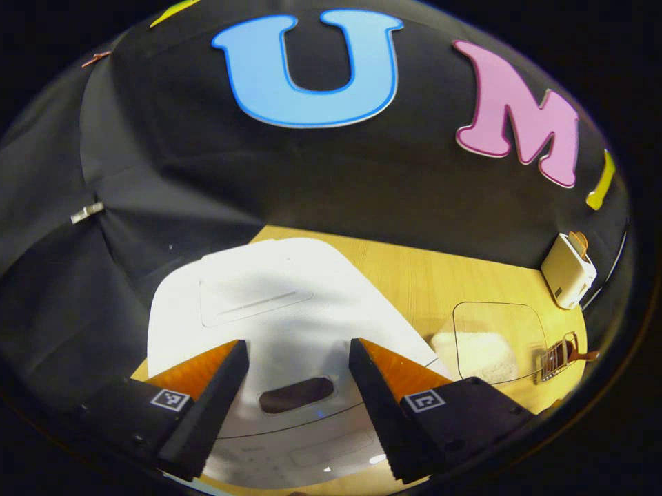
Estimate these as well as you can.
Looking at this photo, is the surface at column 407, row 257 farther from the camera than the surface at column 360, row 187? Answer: Yep
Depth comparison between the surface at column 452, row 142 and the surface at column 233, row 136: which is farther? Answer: The surface at column 233, row 136
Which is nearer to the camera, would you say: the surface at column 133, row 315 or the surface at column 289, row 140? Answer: The surface at column 289, row 140
